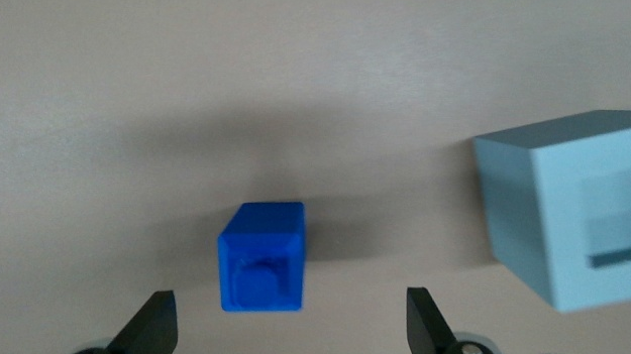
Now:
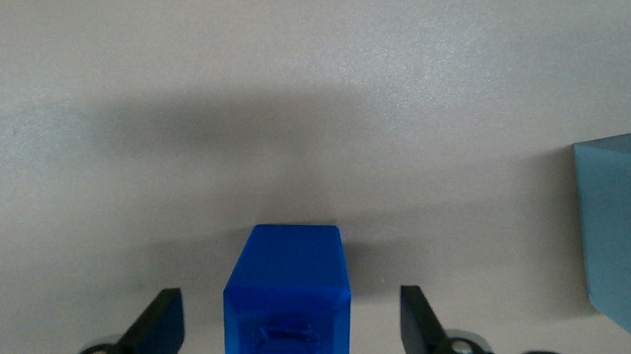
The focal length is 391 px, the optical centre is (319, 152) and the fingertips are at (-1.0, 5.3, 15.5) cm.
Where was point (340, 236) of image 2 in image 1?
[304, 208]
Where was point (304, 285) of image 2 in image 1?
[270, 232]
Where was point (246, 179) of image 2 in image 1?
[235, 169]
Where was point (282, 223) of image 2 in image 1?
[262, 201]
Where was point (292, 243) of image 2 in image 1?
[267, 212]
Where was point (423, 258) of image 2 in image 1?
[368, 225]
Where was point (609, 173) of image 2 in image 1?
[500, 159]
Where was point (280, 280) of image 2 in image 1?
[254, 230]
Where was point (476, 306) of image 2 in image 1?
[409, 260]
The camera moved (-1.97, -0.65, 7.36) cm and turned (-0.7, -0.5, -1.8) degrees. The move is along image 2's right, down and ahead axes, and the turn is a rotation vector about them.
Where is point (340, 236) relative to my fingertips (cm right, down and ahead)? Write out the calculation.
Same point in image 1: (304, 208)
Lens distortion: small
Without the rotation = (304, 208) rotated by (0.7, 0.5, 1.8) degrees = (306, 203)
Disparity in x = 306 - 340 = -34 px
Pixels from centre = 306 - 319 = -13 px
Depth = (focal length * move right - pixels from centre * move ahead) / disparity = (391 * (-1.97) - (-13) * 7.36) / (-34) = (-770.27 - (-95.68)) / (-34) = -674.59 / (-34) = 19.8 cm
Right of the camera = (x - centre x) * depth / focal length = (340 - 319) * 19.8 / 391 = 1.1 cm
Down from the camera = (y - centre y) * depth / focal length = (236 - 152) * 19.8 / 391 = 4.3 cm
From the fingertips = (right, down, depth) - fingertips = (1.1, 4.3, 19.8) - (-1.0, 5.3, 15.5) = (2.1, -1.0, 4.3) cm
Would the fingertips close on that exact spot? no
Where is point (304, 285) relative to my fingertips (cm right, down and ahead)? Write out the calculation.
Same point in image 1: (270, 232)
Lens distortion: small
Without the rotation = (270, 232) rotated by (0.7, 0.5, 1.8) degrees = (271, 225)
Disparity in y = 225 - 285 = -60 px
Pixels from centre = 225 - 152 = 73 px
Depth = (focal length * move down - pixels from centre * move ahead) / disparity = (391 * (-0.65) - 73 * 7.36) / (-60) = (-254.15 - 537.28) / (-60) = -791.43 / (-60) = 13.2 cm
Right of the camera = (x - centre x) * depth / focal length = (304 - 319) * 13.2 / 391 = -0.5 cm
Down from the camera = (y - centre y) * depth / focal length = (285 - 152) * 13.2 / 391 = 4.5 cm
From the fingertips = (right, down, depth) - fingertips = (-0.5, 4.5, 13.2) - (-1.0, 5.3, 15.5) = (0.5, -0.8, -2.3) cm
Would the fingertips close on that exact spot? maybe
